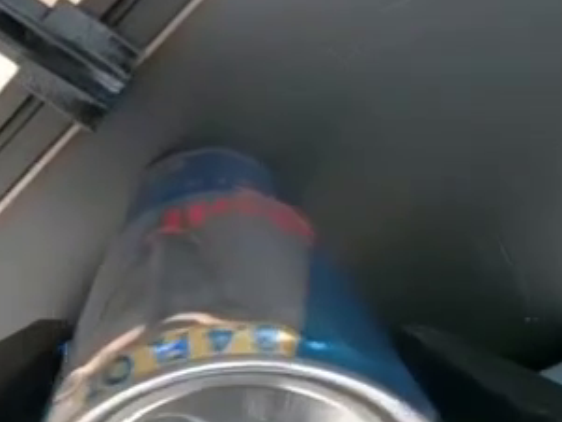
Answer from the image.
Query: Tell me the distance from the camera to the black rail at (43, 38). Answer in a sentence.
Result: The distance between the lens and the black rail at (43, 38) is 147 mm.
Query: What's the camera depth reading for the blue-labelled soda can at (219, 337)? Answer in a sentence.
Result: The photo places the blue-labelled soda can at (219, 337) at a depth of 65 mm.
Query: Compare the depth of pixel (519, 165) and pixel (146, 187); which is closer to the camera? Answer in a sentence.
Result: Of pixel (519, 165) and pixel (146, 187), the lower depth value goes to pixel (146, 187).
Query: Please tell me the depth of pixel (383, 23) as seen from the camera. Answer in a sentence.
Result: From the viewpoint of this photo, pixel (383, 23) is 190 mm away.
